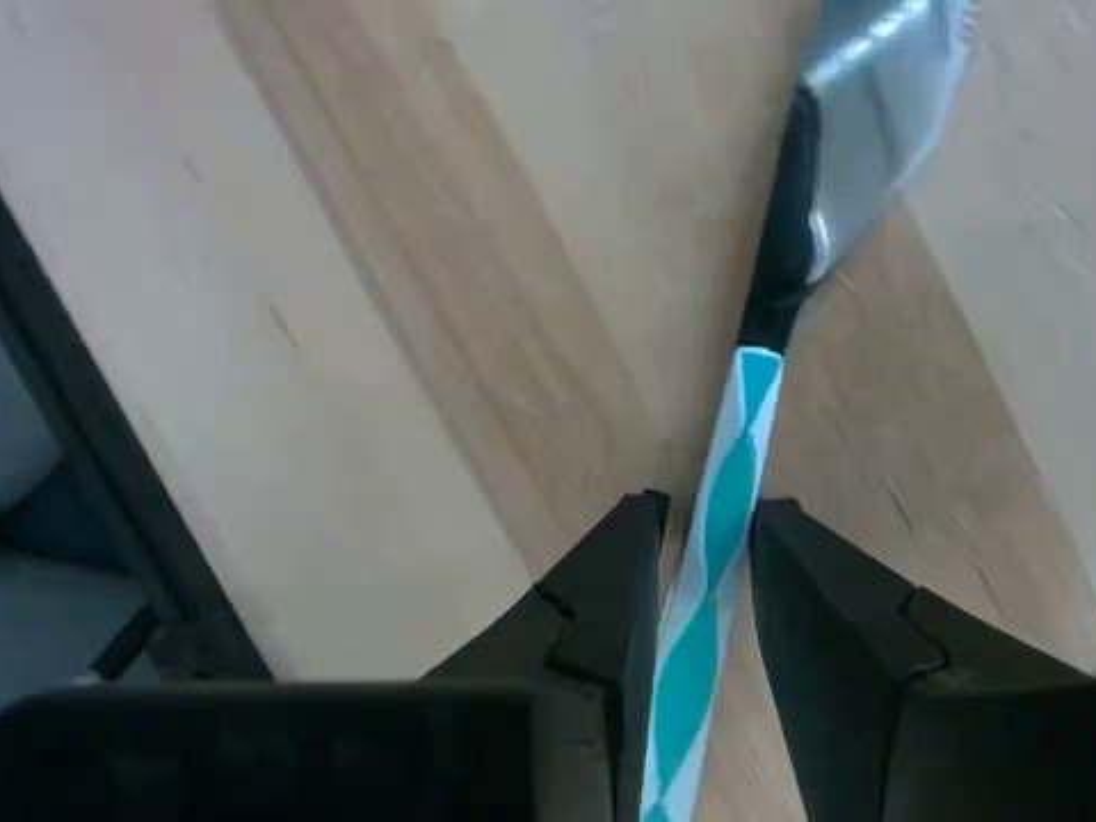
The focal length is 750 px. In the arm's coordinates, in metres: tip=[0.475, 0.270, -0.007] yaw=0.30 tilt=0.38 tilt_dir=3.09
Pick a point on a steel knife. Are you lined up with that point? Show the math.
Steel knife: pixel (727, 494)
Going straight down, the gripper lands at: (723, 536)
Gap right in the image ≈ 0.003 m
Gap up in the image ≈ 0.011 m
Image right, in the arm's axes = (cos(yaw), sin(yaw)) = (cos(0.30), sin(0.30)) = (0.955, 0.296)
Image up, in the arm's axes = (-sin(yaw), cos(yaw)) = (-0.296, 0.955)
Move = gap right × image right + gap up × image up = 0.003 × (0.955, 0.296) + 0.011 × (-0.296, 0.955) = (0.000, 0.011) m
Target = tip + move = (0.475, 0.270) + (0.000, 0.011) = (0.475, 0.281) m
Distance to move = √(0.000² + 0.011²) = 0.011 m
Lined up (within 0.02 m)? 0.011 < 0.02, so yes
